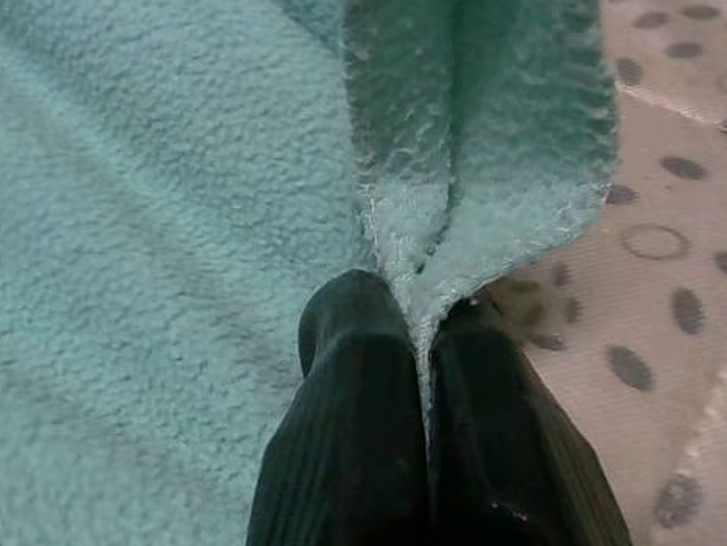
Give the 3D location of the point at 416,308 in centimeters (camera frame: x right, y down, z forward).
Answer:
(0.7, 0.5, 8.0)

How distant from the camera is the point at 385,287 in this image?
0.273 feet

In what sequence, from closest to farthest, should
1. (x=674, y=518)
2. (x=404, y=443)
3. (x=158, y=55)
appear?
1. (x=404, y=443)
2. (x=674, y=518)
3. (x=158, y=55)

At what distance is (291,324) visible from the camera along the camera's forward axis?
0.310ft

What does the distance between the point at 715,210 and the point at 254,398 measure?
0.273ft

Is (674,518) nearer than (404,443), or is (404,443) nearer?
(404,443)

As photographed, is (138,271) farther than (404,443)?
Yes

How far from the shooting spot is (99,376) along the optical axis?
0.09 m

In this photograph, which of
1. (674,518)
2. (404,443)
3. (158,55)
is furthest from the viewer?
(158,55)

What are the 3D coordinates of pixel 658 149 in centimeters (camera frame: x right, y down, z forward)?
(5.3, -2.2, 11.3)

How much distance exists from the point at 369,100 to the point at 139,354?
0.05m

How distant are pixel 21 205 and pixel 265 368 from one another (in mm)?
47

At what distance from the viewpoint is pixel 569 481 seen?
0.06 meters

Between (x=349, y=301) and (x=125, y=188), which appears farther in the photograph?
(x=125, y=188)

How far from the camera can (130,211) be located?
100 mm

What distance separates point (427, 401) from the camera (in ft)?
0.24

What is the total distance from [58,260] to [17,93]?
36 mm

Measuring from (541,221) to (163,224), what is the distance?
0.06 metres

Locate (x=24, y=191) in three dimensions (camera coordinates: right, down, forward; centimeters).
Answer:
(-5.4, -1.3, 9.9)

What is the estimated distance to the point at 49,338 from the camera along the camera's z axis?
0.310ft

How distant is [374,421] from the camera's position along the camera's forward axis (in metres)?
0.06

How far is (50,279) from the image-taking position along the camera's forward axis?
0.10m
